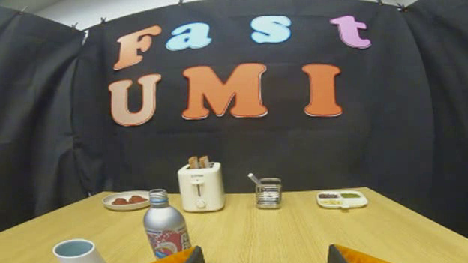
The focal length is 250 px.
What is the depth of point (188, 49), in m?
0.943
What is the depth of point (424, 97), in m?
0.869
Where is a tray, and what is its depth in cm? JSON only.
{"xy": [342, 199], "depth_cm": 77.1}
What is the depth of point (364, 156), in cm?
98.5
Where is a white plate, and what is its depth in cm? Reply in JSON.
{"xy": [125, 201], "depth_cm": 78.2}
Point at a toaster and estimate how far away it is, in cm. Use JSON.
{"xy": [202, 186], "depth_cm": 72.9}
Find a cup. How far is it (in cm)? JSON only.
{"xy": [81, 259], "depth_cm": 26.8}
